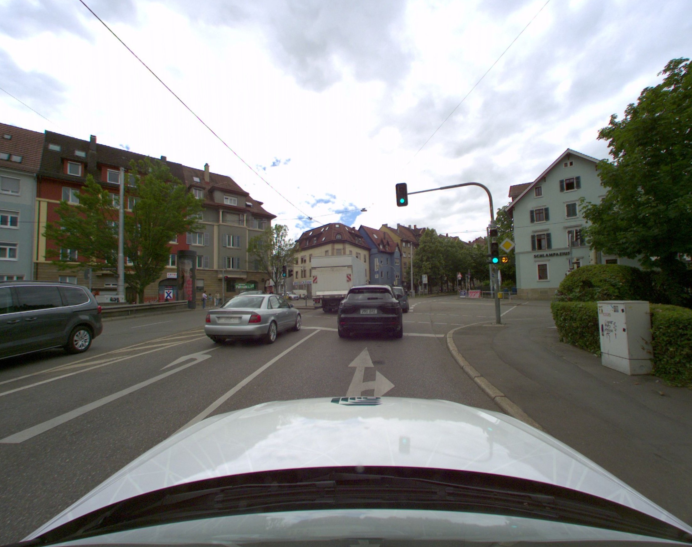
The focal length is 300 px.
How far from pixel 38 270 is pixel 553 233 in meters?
56.3

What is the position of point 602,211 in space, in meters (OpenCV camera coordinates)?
(7.57, -1.79, 8.85)

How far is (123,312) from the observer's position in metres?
12.5

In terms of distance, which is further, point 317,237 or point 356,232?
point 356,232

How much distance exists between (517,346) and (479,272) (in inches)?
2920

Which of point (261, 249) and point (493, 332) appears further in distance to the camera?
point (261, 249)

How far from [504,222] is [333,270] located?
185ft

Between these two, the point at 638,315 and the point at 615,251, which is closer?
the point at 638,315

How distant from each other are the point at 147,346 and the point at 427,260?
52.5 metres

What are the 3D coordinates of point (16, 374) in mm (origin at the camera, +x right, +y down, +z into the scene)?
(-5779, 1746, 5390)

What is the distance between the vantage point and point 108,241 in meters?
20.4

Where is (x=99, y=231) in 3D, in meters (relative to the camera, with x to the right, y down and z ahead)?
(-16.16, -2.71, 20.28)

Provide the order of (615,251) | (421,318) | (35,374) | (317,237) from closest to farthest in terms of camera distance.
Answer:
(35,374) < (615,251) < (421,318) < (317,237)

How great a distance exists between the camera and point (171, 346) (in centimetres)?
771

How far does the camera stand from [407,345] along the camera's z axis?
7.80 meters

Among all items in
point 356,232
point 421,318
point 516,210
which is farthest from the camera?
point 356,232

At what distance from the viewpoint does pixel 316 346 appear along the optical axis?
25.7ft

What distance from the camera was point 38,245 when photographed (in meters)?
32.7

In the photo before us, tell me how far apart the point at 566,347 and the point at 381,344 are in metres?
4.01

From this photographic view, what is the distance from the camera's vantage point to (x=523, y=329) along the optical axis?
8.96 m

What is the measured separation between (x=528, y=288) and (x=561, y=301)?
32735mm

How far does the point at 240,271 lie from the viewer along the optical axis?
45.5 metres

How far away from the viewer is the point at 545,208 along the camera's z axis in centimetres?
3511
